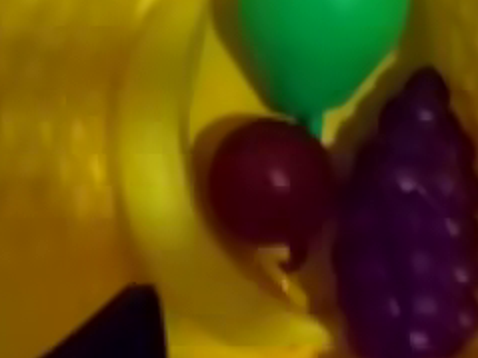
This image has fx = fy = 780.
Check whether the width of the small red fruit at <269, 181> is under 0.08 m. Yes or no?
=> Yes.
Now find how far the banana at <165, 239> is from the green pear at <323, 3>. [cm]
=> 11 cm.
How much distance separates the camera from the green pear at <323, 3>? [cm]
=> 27 cm.
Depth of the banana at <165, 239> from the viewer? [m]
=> 0.30 m.
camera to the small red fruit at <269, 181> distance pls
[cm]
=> 28 cm.
